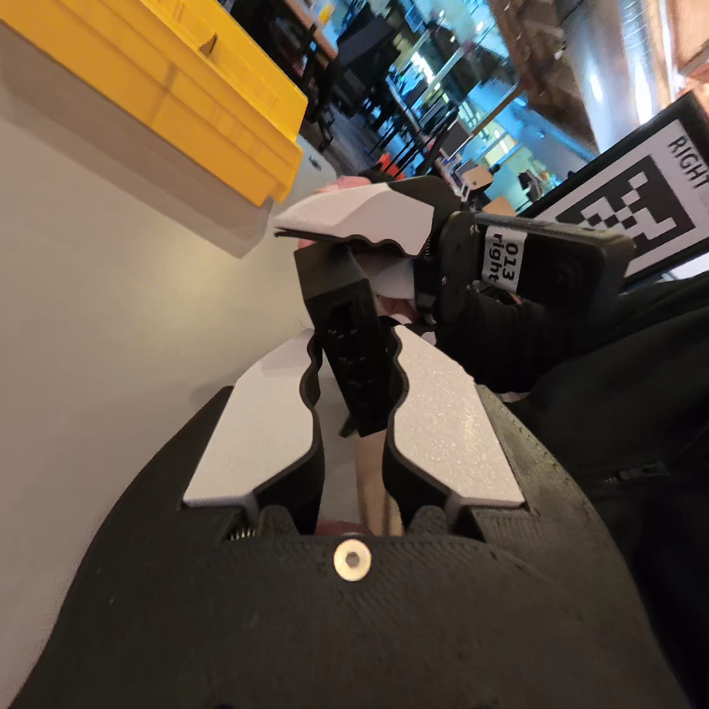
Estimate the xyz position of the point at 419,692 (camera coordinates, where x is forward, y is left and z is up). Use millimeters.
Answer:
(37, -8, -42)

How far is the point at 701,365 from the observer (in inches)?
9.65

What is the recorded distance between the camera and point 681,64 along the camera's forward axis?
10.487ft

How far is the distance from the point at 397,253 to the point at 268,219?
1.070 feet

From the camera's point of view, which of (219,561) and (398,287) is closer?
(219,561)

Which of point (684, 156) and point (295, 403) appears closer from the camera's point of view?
point (295, 403)

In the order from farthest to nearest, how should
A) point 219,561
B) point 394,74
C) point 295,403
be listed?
1. point 394,74
2. point 295,403
3. point 219,561

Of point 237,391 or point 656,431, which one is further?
point 656,431

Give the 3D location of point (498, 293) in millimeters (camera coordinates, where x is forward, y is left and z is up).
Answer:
(1598, -775, 326)

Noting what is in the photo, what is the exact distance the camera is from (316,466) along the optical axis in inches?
2.82

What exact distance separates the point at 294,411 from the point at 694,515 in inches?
11.71

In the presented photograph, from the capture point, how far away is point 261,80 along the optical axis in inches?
17.69

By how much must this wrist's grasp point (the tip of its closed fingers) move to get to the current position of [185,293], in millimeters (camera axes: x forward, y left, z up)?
(122, 151, 45)

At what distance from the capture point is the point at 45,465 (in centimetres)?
15.4

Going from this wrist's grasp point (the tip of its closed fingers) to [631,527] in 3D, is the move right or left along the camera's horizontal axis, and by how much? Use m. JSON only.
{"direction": "right", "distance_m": 0.210}

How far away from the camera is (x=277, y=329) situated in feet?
1.064

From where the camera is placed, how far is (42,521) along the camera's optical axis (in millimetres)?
145

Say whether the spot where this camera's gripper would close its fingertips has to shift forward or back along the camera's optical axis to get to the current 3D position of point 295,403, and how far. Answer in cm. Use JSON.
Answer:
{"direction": "back", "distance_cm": 5.7}

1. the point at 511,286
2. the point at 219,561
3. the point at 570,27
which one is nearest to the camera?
the point at 219,561

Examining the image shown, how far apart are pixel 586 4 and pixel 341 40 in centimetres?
265.6

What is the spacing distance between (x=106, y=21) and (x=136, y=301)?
263 millimetres

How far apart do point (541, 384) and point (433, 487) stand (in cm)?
32.1

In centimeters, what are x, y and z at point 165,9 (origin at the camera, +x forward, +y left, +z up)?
(38.6, 24.5, 44.9)

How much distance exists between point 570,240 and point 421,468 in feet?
0.508

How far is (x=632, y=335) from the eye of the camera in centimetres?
28.5

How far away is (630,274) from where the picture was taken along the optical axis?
57.9cm

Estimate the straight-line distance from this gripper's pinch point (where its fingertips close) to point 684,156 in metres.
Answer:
0.719
